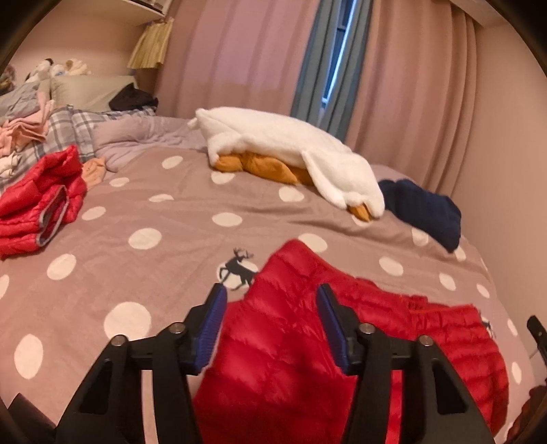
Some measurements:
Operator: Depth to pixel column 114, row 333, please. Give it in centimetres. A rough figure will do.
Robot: I'd estimate 18 cm.
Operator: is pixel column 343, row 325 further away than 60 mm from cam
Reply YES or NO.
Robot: YES
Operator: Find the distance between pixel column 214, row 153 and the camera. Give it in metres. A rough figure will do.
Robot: Roughly 0.54 m from the viewpoint.
